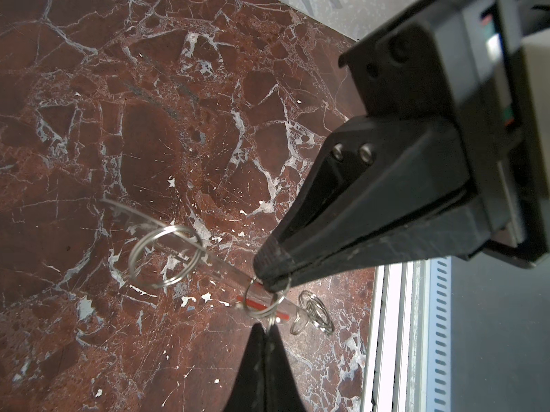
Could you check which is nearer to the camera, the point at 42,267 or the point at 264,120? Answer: the point at 42,267
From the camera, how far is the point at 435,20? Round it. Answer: 6cm
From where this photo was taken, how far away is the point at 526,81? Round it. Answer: 7cm
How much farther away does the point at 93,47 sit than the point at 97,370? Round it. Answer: 9cm
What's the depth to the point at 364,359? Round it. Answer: 31cm
